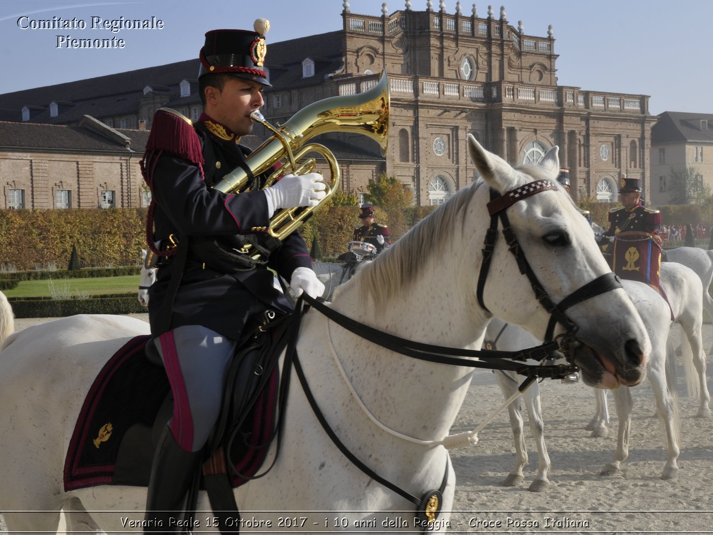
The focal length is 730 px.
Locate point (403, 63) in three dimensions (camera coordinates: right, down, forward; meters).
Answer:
(3.81, -16.62, 59.38)

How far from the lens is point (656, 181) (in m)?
61.4

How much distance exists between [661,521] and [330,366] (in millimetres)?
4220

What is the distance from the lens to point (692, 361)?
9640mm

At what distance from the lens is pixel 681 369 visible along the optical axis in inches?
503

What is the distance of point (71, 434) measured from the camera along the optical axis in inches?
128

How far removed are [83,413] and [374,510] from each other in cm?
144

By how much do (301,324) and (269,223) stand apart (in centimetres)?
45

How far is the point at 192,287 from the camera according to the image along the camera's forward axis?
288 centimetres

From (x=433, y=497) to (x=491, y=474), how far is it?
4698mm

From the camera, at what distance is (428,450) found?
2.65 metres

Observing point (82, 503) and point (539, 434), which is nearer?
point (82, 503)

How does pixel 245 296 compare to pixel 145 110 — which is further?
pixel 145 110

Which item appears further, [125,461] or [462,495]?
[462,495]

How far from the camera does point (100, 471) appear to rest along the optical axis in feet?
10.3

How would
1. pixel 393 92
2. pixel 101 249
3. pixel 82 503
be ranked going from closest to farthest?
pixel 82 503 < pixel 101 249 < pixel 393 92

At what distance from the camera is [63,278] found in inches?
1166

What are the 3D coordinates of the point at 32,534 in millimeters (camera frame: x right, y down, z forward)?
(-1509, 1244, 3402)

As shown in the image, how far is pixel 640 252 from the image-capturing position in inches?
335

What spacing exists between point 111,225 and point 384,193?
16537mm

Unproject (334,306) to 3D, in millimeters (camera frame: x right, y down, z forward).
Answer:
(-86, 156, 2896)

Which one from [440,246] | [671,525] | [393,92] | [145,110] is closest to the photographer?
[440,246]

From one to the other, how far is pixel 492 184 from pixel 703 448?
6768 mm
